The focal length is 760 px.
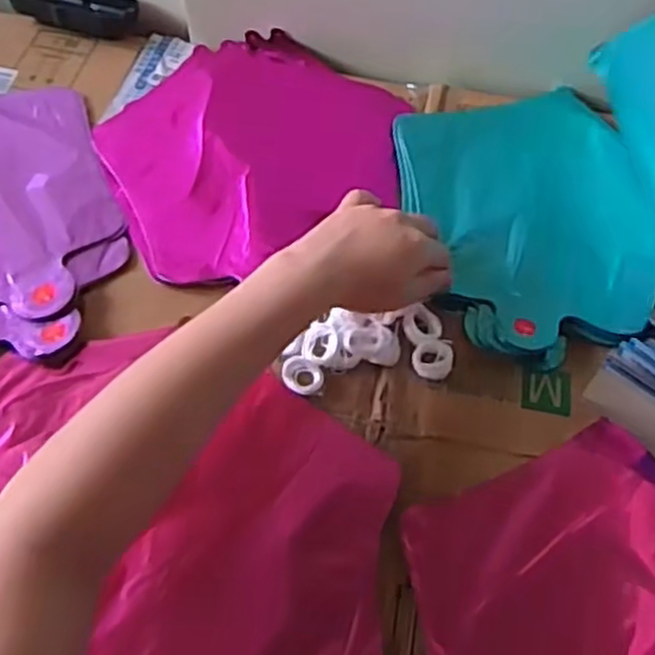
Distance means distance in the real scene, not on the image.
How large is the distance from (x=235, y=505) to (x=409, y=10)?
1.469ft

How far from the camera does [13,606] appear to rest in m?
0.332

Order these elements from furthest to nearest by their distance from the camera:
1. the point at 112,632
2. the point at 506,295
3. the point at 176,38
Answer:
the point at 176,38 → the point at 506,295 → the point at 112,632

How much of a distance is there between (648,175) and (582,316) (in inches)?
5.83

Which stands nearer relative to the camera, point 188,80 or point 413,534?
point 413,534

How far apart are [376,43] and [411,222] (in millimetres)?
245

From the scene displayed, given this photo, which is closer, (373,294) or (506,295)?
(373,294)

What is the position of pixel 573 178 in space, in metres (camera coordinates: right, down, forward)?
(0.198, -0.121, 0.601)

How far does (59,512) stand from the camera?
35.6 centimetres

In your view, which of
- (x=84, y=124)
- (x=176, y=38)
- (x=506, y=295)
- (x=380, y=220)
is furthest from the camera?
(x=176, y=38)

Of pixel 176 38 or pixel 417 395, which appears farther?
pixel 176 38

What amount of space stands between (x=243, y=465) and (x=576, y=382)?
23.4cm

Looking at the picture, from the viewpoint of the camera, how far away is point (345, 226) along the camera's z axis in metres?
0.475

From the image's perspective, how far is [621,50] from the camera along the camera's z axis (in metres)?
0.601

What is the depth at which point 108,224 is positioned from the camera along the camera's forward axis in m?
0.572

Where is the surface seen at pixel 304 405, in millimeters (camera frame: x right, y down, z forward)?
(-15, 51, 508)

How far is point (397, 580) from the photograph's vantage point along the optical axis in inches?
18.19

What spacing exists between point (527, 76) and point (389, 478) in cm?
39.4

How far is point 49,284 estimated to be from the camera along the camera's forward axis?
0.538 m

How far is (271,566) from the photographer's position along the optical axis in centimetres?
46.0

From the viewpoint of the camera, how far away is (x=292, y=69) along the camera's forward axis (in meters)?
0.669

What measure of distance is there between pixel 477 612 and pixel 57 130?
18.88 inches

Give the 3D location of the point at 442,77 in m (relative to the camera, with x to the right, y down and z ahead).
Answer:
(0.106, -0.229, 0.680)
